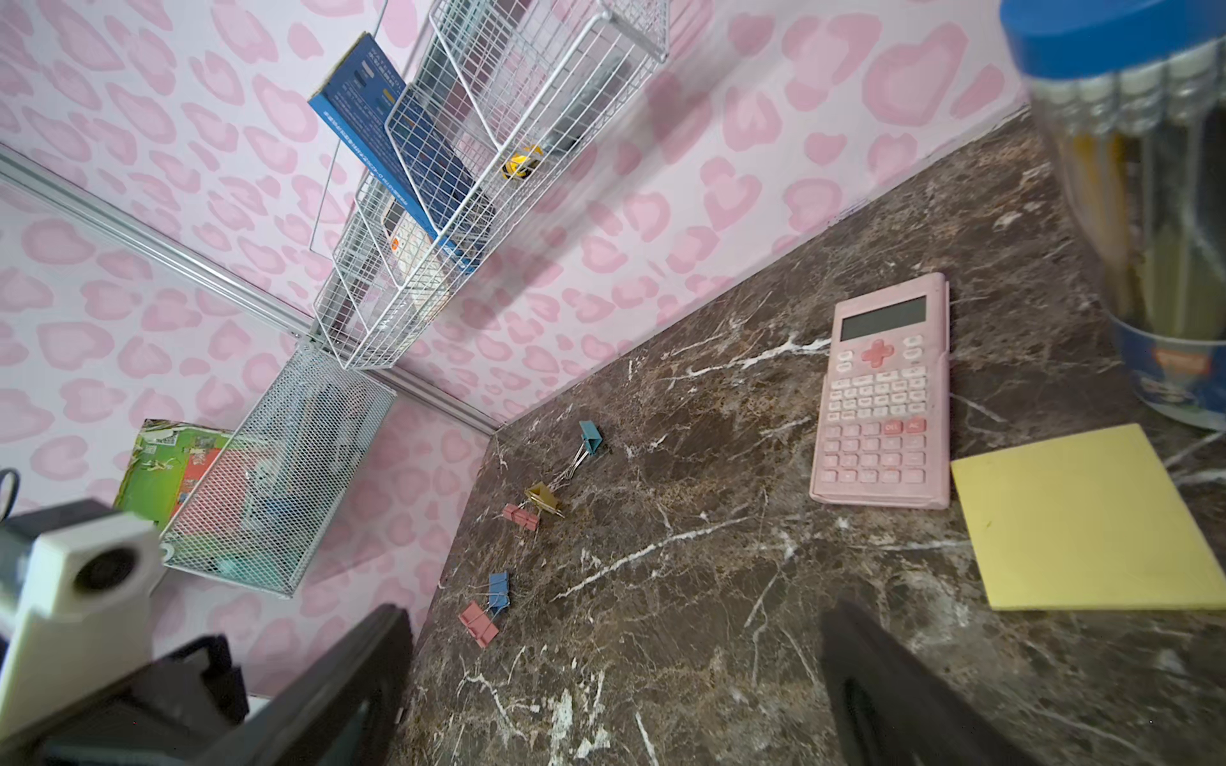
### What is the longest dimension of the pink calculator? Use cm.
16.1

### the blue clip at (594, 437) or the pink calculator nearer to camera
pink calculator

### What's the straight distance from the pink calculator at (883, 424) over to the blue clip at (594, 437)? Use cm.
36.5

